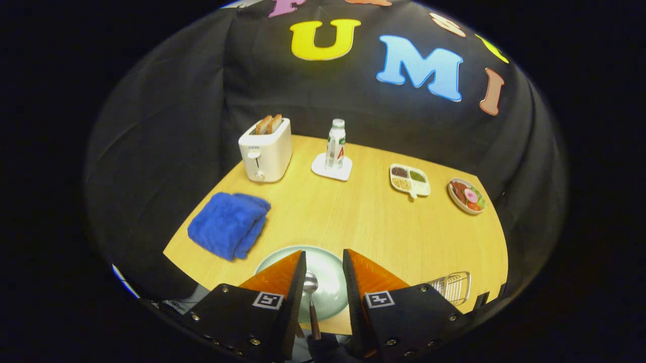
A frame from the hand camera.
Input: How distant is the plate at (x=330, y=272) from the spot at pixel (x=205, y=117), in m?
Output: Approx. 0.857m.
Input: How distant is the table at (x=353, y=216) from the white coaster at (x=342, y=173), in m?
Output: Approx. 0.183m.
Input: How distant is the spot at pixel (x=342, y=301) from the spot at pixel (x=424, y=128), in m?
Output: Approx. 0.714m.
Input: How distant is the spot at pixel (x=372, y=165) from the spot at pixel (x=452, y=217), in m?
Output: Approx. 0.363m.
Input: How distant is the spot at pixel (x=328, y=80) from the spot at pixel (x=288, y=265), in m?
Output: Approx. 0.666m.
